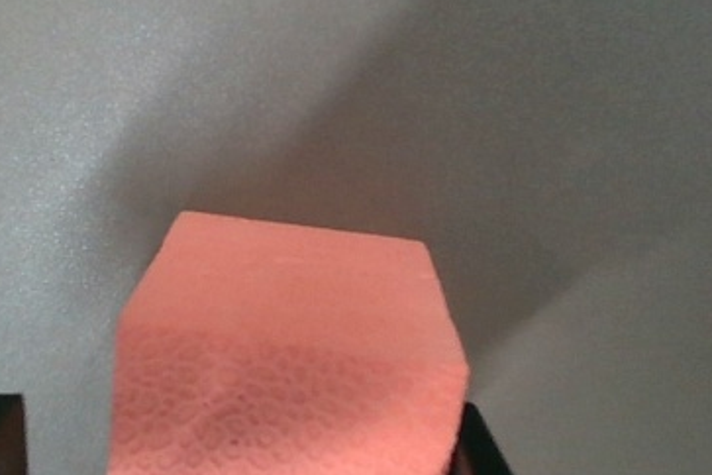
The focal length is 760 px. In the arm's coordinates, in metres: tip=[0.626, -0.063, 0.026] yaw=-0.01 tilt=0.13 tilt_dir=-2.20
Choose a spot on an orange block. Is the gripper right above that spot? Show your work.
Orange block: pixel (293, 373)
Going straight down, the gripper lands at: (231, 445)
Gap right in the image ≈ 0.016 m
Gap up in the image ≈ 0.032 m
Image right, in the arm's axes = (cos(yaw), sin(yaw)) = (cos(-0.01), sin(-0.01)) = (1.000, -0.010)
Image up, in the arm's axes = (-sin(yaw), cos(yaw)) = (0.010, 1.000)
Move = gap right × image right + gap up × image up = 0.016 × (1.000, -0.010) + 0.032 × (0.010, 1.000) = (0.016, 0.032) m
Goal = tip + move = (0.626, -0.063) + (0.016, 0.032) = (0.642, -0.031) m
Length of the move = √(0.016² + 0.032²) = 0.036 m
Lined up (within 0.02 m)? 0.036 ≥ 0.02, so no
